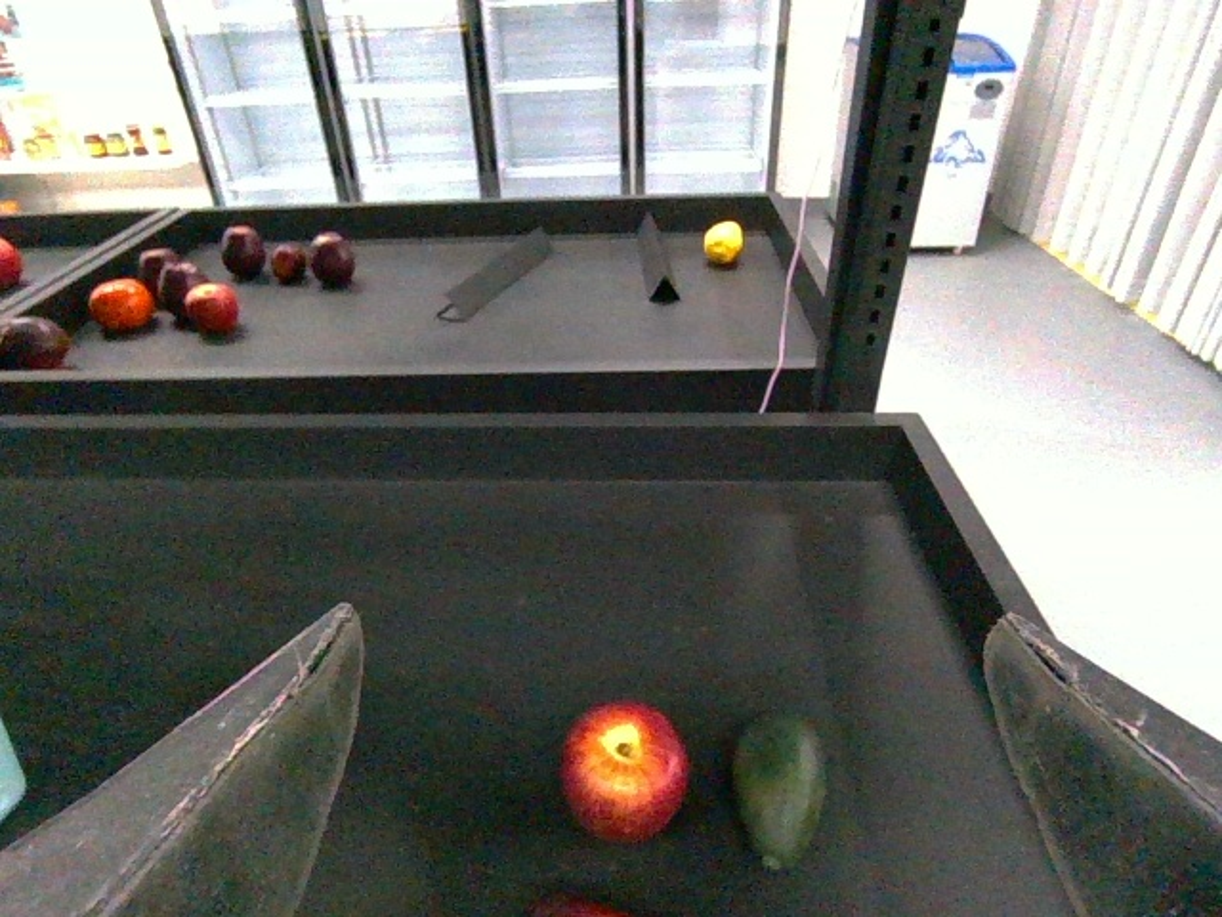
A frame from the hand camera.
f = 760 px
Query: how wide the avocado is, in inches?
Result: 2 inches.
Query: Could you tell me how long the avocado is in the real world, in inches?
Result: 4 inches.
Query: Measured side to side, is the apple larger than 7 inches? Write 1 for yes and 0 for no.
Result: 0
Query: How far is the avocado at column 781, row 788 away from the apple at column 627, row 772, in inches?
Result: 4 inches.
